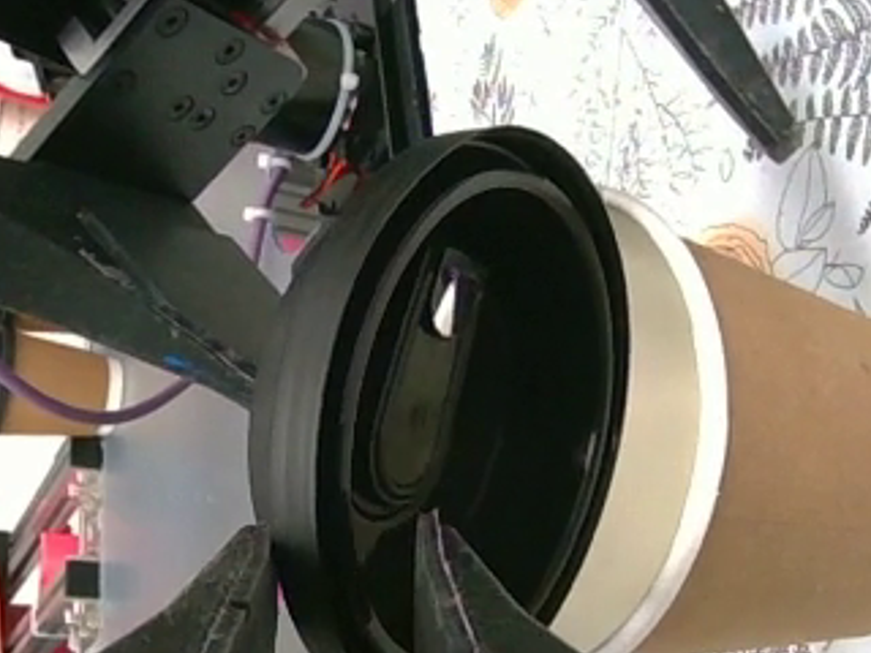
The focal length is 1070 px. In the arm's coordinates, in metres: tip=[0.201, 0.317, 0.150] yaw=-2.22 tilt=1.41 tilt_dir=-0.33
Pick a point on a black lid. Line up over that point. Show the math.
Black lid: pixel (442, 371)
Spot straight below the gripper: (535, 569)
Error right in the image ≈ 0.003 m
Error up in the image ≈ 0.027 m
Image right, in the arm's axes = (cos(yaw), sin(yaw)) = (cos(-2.22), sin(-2.22)) = (-0.605, -0.797)
Image up, in the arm's axes = (-sin(yaw), cos(yaw)) = (0.797, -0.605)
Move = error right × image right + error up × image up = 0.003 × (-0.605, -0.797) + 0.027 × (0.797, -0.605) = (0.020, -0.019) m
Target = tip + move = (0.201, 0.317) + (0.020, -0.019) = (0.221, 0.298) m
Length of the move = √(0.020² + (-0.019)²) = 0.028 m
Lined up already (within 0.02 m)? 0.028 ≥ 0.02, so no
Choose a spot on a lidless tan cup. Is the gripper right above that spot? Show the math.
Lidless tan cup: pixel (809, 491)
Spot straight below the gripper: (535, 569)
Error right in the image ≈ 0.022 m
Error up in the image ≈ 0.012 m
Image right, in the arm's axes = (cos(yaw), sin(yaw)) = (cos(-2.22), sin(-2.22)) = (-0.605, -0.797)
Image up, in the arm's axes = (-sin(yaw), cos(yaw)) = (0.797, -0.605)
Move = error right × image right + error up × image up = 0.022 × (-0.605, -0.797) + 0.012 × (0.797, -0.605) = (-0.004, -0.025) m
Target = tip + move = (0.201, 0.317) + (-0.004, -0.025) = (0.197, 0.292) m
Length of the move = √((-0.004)² + (-0.025)²) = 0.025 m
Lined up (within 0.02 m)? 0.025 ≥ 0.02, so no
